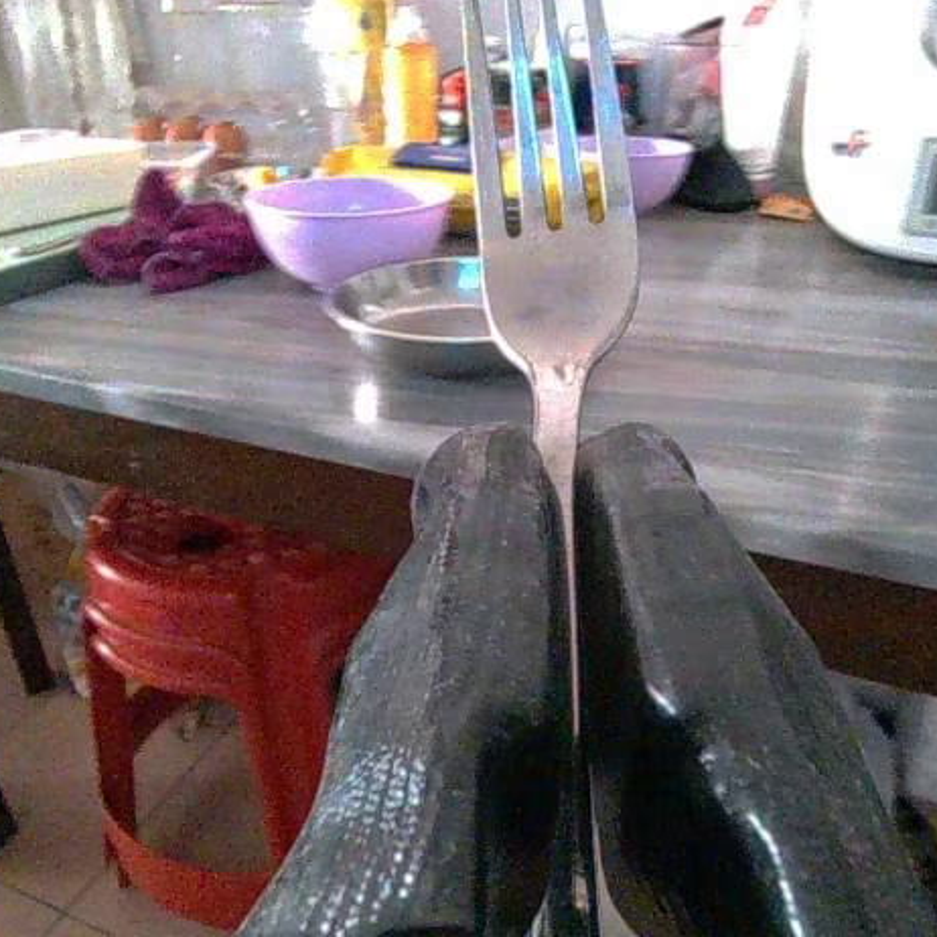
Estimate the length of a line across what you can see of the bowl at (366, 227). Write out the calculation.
Real span ≈ 12.6 cm
Opposite edges: (258, 240), (445, 219)
Apparent span = √((445 − 258)² + (240 − 219)²) = 188 px
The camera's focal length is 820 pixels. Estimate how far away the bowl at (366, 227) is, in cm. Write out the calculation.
Distance = focal length × real span / apparent span = 820 × 12.6 / 188 = 55.0 cm
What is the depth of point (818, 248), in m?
0.682
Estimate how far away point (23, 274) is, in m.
0.568
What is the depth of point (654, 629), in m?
0.062
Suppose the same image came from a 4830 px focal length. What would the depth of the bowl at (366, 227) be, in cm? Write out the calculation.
Distance = focal length × real span / apparent span = 4830 × 12.6 / 188 = 323.7 cm
